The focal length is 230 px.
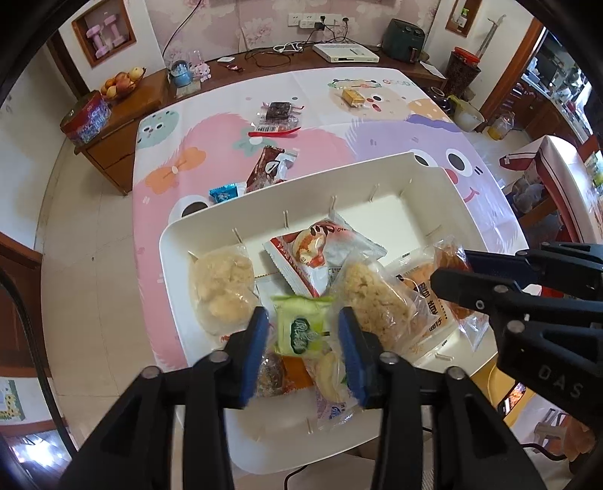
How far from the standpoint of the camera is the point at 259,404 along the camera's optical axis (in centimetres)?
21.3

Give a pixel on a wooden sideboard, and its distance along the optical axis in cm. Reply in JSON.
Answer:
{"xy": [124, 113], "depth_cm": 61.2}

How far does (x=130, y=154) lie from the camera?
0.80 metres

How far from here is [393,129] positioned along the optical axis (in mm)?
341

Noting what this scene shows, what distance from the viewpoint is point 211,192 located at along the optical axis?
0.28 metres

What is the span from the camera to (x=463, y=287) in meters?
0.09

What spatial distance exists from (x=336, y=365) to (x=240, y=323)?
0.10 m

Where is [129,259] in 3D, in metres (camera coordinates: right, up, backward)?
(-0.836, -0.017, -0.909)

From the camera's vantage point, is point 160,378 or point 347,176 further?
point 347,176

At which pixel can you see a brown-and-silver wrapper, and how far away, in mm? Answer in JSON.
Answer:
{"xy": [270, 168], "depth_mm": 284}

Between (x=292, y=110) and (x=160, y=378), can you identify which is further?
(x=292, y=110)

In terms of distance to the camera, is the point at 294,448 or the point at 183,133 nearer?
the point at 294,448

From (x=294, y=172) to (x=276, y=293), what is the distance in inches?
6.64

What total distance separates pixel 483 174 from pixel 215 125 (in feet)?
1.66

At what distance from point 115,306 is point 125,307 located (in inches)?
2.85

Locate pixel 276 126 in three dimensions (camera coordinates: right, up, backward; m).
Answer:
(-0.038, 0.209, -0.330)

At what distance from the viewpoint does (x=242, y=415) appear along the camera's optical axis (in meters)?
0.20

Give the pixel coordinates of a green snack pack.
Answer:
[302, 330]

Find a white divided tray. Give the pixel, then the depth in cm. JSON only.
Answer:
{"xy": [433, 177], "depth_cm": 23.0}

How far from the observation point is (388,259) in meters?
0.27

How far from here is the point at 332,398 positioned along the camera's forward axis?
0.18 m

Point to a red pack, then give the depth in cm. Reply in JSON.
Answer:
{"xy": [277, 113], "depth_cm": 32.2}

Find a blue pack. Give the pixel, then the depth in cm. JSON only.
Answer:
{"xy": [224, 192], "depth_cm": 27.8}
